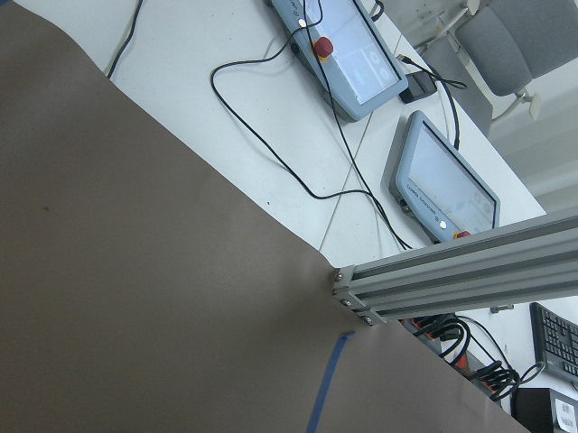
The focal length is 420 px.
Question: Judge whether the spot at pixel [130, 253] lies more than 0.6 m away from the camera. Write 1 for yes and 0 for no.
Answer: 0

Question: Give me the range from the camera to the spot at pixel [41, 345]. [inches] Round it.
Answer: 10

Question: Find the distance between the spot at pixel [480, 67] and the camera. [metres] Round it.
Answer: 1.82

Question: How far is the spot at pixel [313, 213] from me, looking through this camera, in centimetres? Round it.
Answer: 59

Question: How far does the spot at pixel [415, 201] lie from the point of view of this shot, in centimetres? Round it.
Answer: 71

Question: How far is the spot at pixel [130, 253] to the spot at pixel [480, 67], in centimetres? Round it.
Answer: 191

